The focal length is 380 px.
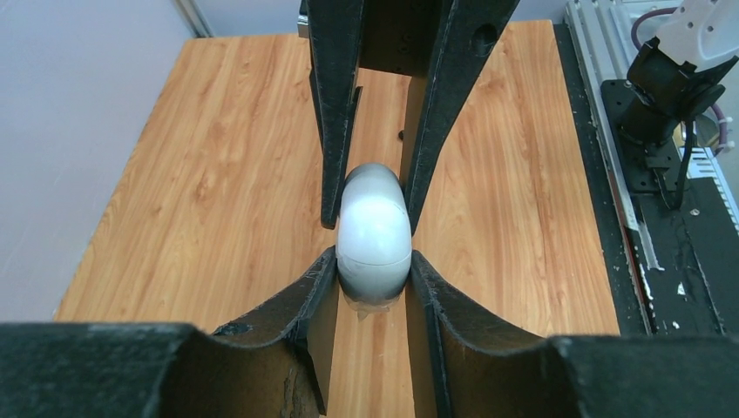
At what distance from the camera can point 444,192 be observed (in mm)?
522

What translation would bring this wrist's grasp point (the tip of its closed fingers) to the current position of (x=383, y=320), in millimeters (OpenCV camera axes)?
(9, 111, 298)

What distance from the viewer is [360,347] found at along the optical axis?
0.435 m

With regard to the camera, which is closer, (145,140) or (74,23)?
(74,23)

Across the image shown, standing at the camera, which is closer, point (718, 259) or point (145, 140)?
point (718, 259)

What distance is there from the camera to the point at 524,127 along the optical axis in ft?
1.832

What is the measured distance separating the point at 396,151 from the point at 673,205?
1.192ft

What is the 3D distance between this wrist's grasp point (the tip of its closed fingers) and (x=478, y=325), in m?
0.073

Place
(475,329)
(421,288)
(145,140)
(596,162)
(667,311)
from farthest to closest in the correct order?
(145,140), (596,162), (667,311), (421,288), (475,329)

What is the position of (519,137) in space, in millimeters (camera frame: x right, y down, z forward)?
(210, -111, 551)

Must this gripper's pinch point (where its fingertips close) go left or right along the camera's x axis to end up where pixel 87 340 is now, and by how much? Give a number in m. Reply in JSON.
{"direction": "left", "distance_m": 0.024}

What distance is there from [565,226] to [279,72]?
1.761 feet

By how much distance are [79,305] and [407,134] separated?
0.559 metres

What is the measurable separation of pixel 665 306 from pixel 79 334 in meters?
0.528

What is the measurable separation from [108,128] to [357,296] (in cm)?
63.8

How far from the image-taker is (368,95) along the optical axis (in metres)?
0.628

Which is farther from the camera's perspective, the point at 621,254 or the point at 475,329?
the point at 621,254

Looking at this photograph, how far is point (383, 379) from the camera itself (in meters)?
0.416

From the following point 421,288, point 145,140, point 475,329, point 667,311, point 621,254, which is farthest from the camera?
point 145,140

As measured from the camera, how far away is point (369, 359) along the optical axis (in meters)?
0.428

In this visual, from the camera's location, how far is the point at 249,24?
77.4 cm

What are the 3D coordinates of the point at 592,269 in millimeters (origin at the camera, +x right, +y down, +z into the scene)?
(258, 68, 447)

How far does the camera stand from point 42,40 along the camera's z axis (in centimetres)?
48.1

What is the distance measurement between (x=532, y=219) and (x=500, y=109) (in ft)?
0.638

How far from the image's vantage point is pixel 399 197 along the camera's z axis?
0.137 metres

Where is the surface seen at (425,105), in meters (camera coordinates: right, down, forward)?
(0.017, -0.037, 0.130)

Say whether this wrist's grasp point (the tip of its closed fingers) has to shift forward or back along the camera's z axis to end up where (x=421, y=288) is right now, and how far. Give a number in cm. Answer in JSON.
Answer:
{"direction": "back", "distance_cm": 4.4}
